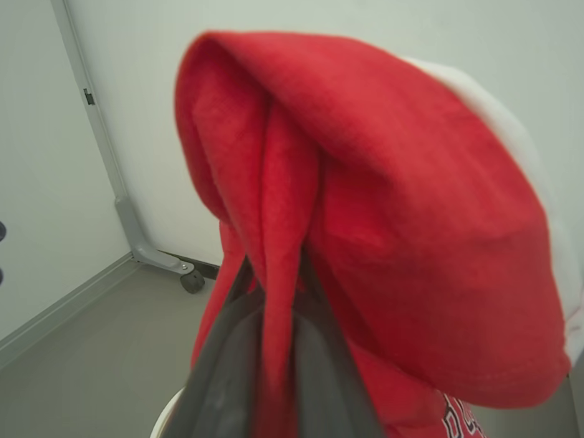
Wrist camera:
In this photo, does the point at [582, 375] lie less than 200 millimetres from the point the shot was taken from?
No.

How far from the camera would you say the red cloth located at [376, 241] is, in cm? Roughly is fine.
9 centimetres.

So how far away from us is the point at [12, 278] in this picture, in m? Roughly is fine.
0.73 metres.

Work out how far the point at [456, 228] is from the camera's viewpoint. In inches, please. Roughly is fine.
3 inches.

